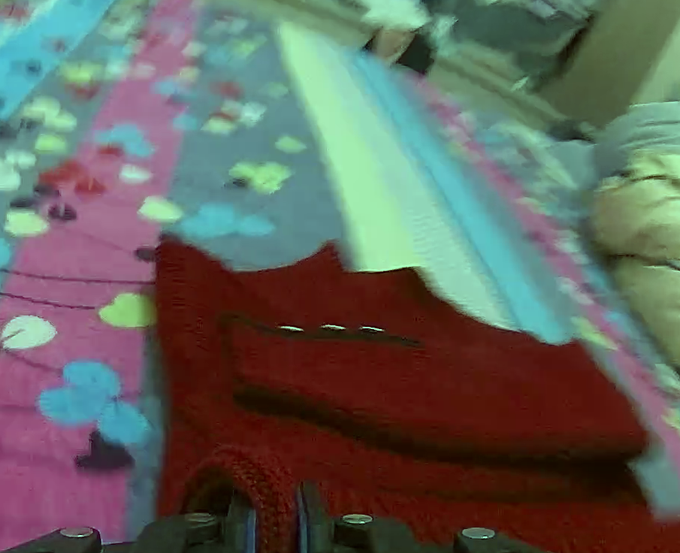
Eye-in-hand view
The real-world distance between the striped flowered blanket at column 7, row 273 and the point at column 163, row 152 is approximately 29 cm.
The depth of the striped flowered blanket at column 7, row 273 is 36 cm.
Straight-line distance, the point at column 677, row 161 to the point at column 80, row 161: 100 cm.
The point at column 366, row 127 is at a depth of 100 cm.
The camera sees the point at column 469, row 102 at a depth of 169 cm.
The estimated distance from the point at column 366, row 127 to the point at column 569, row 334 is 51 cm.
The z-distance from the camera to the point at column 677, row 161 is 92 cm.
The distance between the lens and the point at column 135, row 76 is 76 cm.
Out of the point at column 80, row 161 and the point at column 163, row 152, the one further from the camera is the point at column 163, row 152.
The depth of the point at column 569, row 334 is 72 cm.
